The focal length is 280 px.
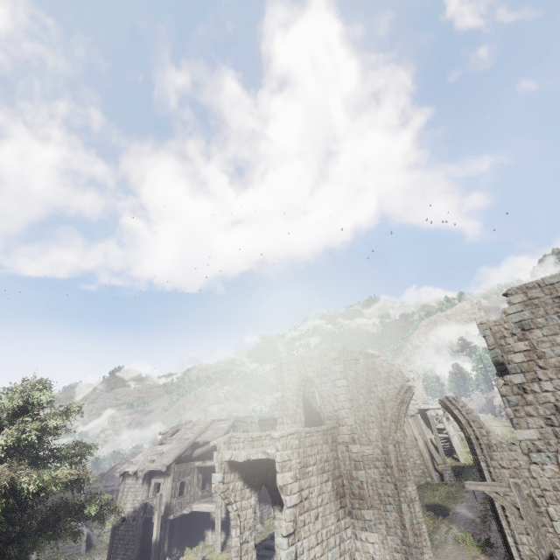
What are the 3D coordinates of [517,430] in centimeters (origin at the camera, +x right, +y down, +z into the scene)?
(986, 623, 1162)

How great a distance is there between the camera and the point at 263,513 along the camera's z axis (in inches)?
949

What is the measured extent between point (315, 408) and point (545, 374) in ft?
48.9

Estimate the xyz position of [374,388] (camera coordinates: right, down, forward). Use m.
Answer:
(5.38, 6.18, 16.02)

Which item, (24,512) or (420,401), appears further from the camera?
(420,401)

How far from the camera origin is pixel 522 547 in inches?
415

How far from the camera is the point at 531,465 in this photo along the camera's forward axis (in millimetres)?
11062

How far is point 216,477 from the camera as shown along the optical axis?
13477 millimetres

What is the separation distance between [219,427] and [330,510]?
13.3 meters

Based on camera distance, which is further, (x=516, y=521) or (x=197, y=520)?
(x=197, y=520)

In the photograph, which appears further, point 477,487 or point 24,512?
point 24,512

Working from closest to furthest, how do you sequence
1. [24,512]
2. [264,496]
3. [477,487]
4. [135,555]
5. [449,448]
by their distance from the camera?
[477,487]
[24,512]
[135,555]
[264,496]
[449,448]

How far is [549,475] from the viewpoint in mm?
10680

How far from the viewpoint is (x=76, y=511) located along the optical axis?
12.6m

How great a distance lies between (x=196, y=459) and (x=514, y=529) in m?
22.9

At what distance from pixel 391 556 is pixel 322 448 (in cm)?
530

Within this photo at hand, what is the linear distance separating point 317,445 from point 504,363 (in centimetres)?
1109

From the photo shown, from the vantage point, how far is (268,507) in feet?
81.5

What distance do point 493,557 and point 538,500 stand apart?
13.8 feet

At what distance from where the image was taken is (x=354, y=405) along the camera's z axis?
16234 mm

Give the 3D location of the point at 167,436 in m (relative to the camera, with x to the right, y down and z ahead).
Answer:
(-10.55, 14.66, 26.28)

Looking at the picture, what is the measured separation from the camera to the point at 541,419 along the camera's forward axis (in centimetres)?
1126

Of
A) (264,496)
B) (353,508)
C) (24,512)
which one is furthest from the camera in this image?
(264,496)
